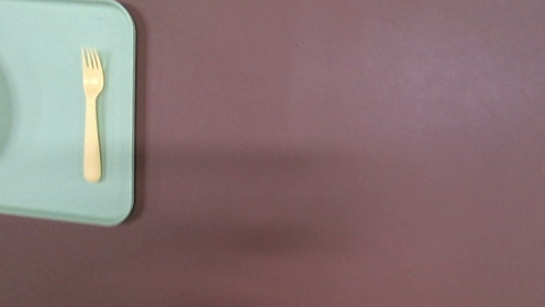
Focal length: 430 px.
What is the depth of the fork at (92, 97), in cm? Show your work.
Actual size ≈ 15.7 cm
Opposite edges: (92, 48), (94, 181)
Size in the image = √((94 - 92)² + (181 - 48)²) = 133 px
Depth = focal length × actual size / size in the image = 430 × 15.7 / 133 = 50.8 cm
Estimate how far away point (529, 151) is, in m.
0.462
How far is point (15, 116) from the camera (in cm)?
52.2
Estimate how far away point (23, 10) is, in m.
0.495
